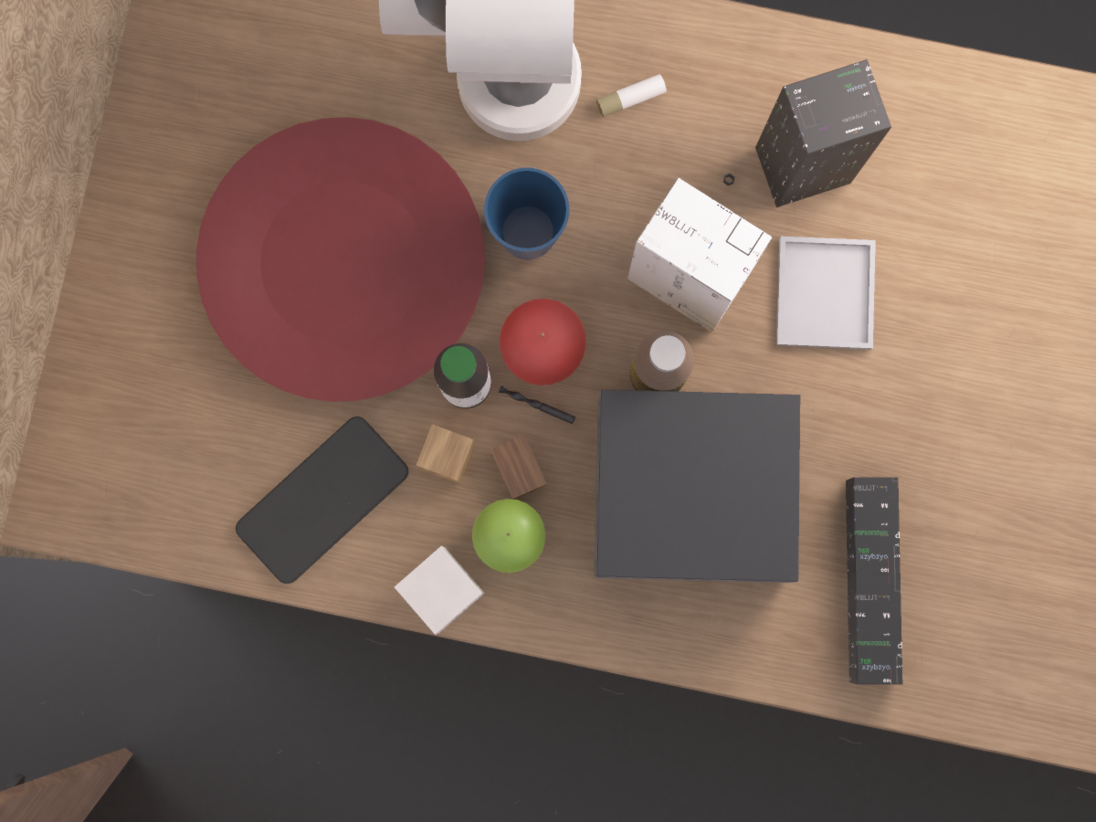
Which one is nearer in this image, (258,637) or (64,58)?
(64,58)

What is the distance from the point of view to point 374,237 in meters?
1.632

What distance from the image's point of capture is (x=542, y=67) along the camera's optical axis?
4.380 feet

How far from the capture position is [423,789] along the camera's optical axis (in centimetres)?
231.9

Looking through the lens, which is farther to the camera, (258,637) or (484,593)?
(258,637)

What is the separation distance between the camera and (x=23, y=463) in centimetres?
161.3

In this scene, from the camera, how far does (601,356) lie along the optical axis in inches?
63.91

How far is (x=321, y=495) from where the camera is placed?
1.601 meters

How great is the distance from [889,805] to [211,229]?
1.254 meters

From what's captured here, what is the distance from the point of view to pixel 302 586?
160.0cm

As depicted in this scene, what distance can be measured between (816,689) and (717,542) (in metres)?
0.190

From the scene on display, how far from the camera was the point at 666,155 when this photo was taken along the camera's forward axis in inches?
64.73

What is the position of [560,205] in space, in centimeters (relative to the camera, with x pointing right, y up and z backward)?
(1.1, 18.7, -156.9)

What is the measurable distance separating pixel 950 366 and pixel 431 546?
0.514 m

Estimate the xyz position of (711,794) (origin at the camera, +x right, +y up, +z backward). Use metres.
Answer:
(0.218, -0.513, -2.319)

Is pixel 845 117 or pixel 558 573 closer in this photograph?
pixel 845 117

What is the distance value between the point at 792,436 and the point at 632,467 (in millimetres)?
143
